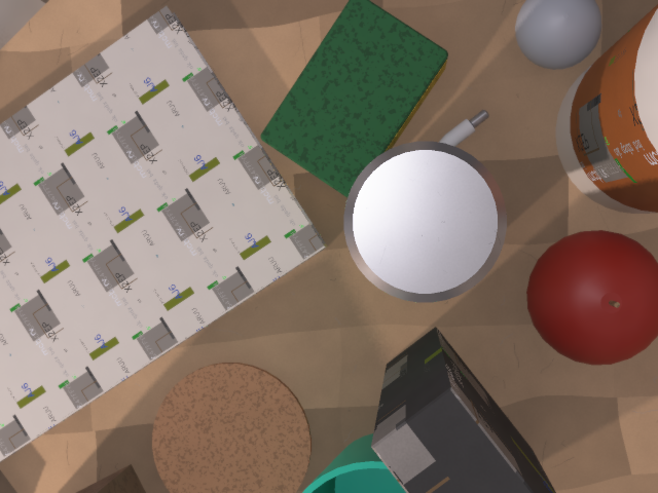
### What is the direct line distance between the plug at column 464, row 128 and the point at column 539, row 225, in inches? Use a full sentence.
The actual distance between the plug at column 464, row 128 and the point at column 539, row 225 is close to 2.6 inches.

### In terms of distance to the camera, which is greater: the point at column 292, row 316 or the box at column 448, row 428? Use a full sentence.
In this photo, of the point at column 292, row 316 and the box at column 448, row 428, the more distant one is the point at column 292, row 316.

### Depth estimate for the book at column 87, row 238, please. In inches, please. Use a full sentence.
The camera sees the book at column 87, row 238 at a depth of 17.7 inches.

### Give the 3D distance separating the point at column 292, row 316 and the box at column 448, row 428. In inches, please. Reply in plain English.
Straight-line distance, the point at column 292, row 316 to the box at column 448, row 428: 7.5 inches.

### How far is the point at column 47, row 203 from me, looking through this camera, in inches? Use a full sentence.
In this image, the depth of the point at column 47, row 203 is roughly 17.8 inches.

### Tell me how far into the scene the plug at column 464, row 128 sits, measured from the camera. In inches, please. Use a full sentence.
Judging by eye, the plug at column 464, row 128 is 17.1 inches from the camera.

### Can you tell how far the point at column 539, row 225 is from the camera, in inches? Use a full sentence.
The point at column 539, row 225 is at a depth of 17.3 inches.

